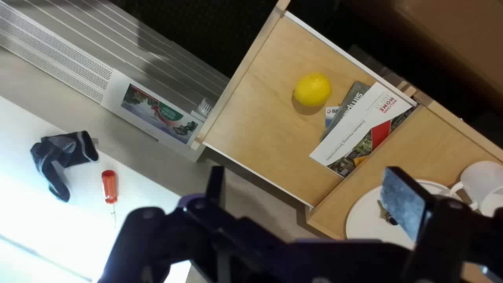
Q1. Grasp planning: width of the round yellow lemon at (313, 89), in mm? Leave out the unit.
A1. 70

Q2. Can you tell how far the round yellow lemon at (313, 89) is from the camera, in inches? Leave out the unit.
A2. 22.4

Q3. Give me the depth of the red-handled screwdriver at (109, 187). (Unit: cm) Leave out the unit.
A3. 65.7

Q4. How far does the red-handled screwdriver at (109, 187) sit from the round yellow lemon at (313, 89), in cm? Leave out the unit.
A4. 49.9

